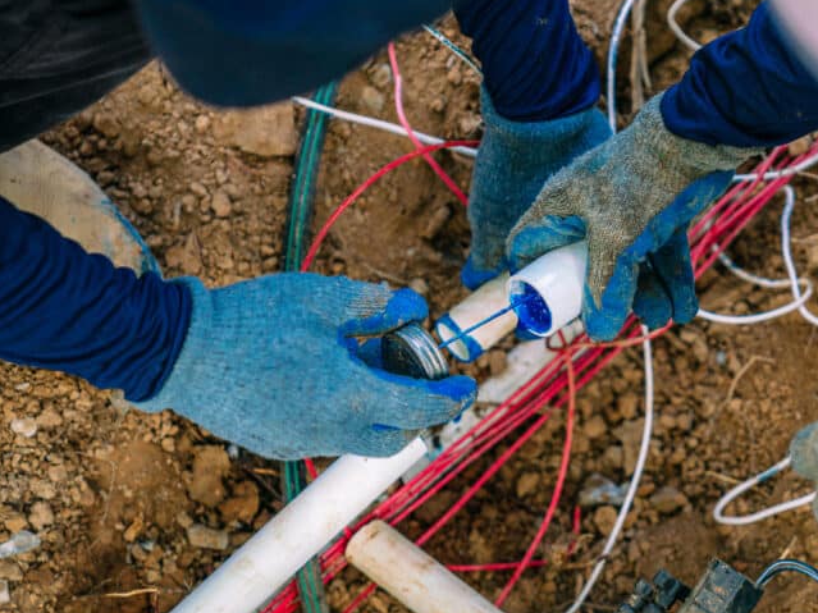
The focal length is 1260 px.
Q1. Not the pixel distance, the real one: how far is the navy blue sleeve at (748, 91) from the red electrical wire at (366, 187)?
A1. ~352 millimeters

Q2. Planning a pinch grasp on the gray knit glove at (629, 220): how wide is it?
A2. ~121 millimeters

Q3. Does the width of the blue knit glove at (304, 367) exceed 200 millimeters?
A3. no

